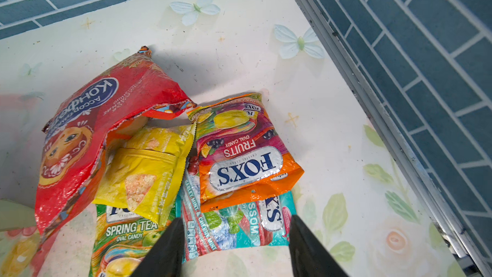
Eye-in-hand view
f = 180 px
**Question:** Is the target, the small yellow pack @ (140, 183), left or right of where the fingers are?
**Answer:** left

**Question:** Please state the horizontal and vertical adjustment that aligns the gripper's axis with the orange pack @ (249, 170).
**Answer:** right: 24 mm; down: 76 mm

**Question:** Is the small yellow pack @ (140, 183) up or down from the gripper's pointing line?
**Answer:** down

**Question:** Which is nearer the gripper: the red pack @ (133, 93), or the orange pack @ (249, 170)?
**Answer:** orange pack

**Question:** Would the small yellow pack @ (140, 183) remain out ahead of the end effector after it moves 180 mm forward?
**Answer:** no

